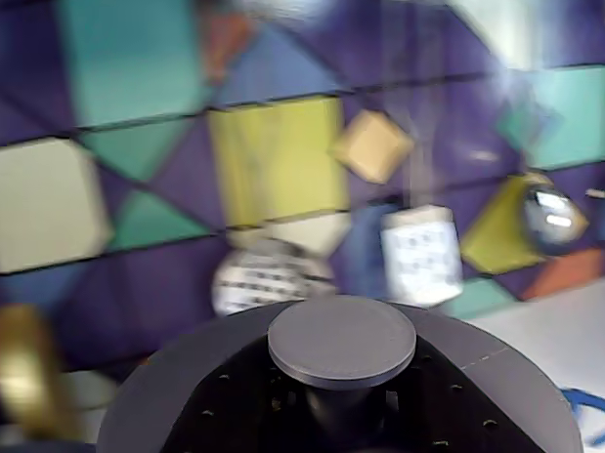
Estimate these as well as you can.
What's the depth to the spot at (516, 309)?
37.9 centimetres

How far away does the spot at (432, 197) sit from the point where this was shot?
34.5 centimetres

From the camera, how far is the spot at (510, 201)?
36.0 centimetres

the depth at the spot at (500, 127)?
34.2 centimetres

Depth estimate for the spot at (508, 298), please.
38.2 centimetres

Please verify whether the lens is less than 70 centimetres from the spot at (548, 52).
Yes

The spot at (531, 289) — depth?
38.5 centimetres

